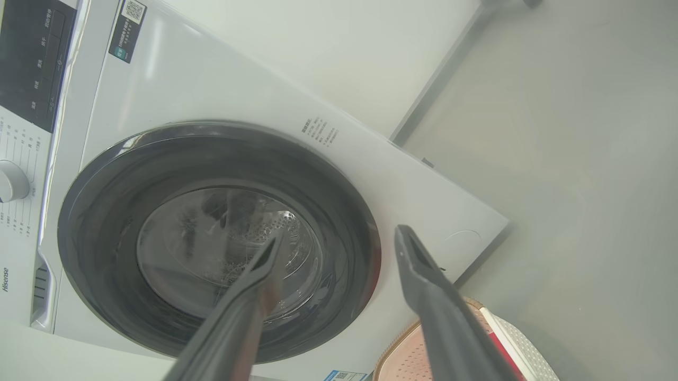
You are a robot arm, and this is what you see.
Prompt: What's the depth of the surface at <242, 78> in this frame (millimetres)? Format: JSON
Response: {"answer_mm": 322}

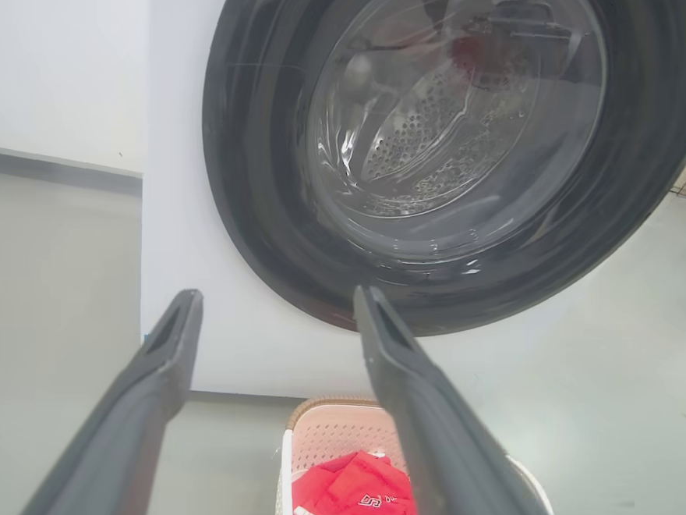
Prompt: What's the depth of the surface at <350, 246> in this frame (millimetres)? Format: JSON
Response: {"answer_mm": 444}

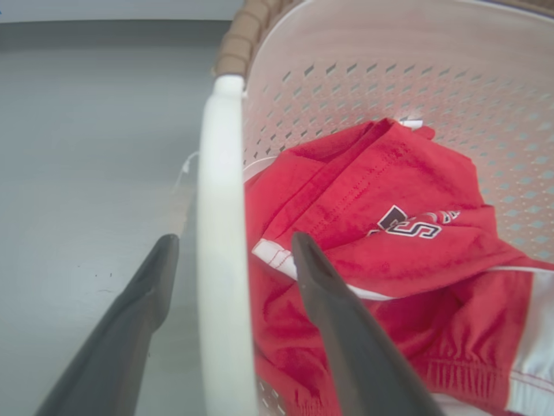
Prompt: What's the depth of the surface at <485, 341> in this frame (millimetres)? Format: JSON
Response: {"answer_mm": 140}

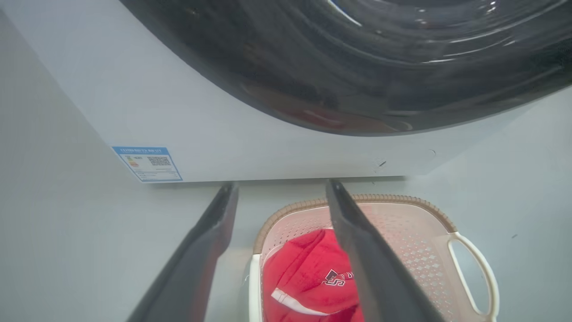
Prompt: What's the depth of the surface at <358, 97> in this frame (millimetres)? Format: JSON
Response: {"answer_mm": 183}

